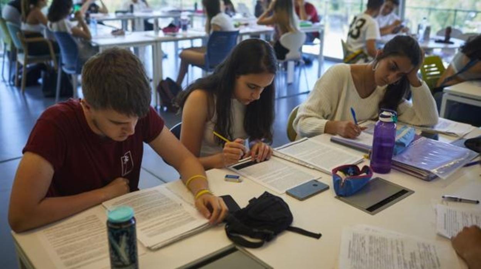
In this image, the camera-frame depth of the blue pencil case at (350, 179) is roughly 2.00 m.
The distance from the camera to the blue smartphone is 2.04 m.
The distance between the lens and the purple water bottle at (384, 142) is 2.17 m.
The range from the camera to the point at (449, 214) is 1.92 m.
